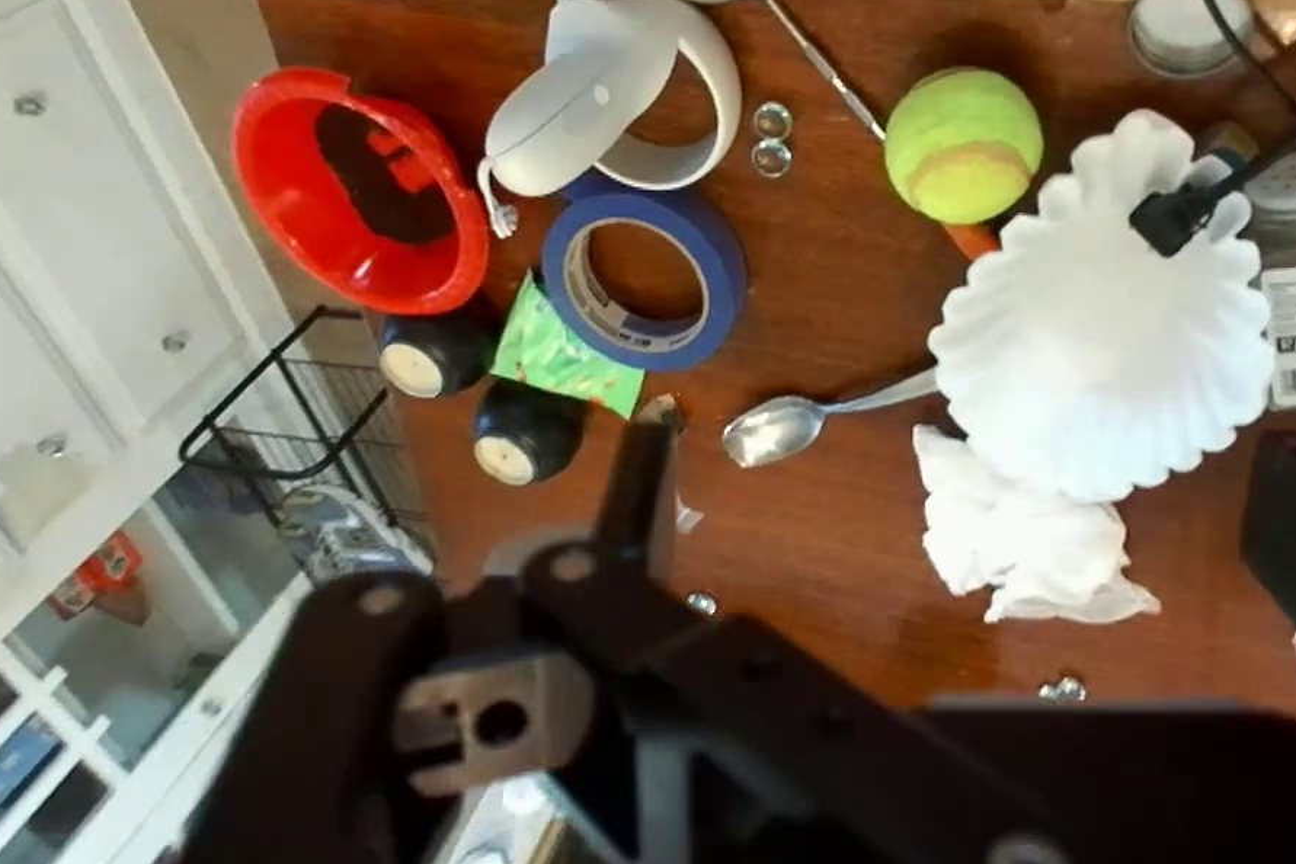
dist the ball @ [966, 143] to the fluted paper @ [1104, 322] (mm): 111
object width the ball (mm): 63
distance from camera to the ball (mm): 416
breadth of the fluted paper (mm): 162
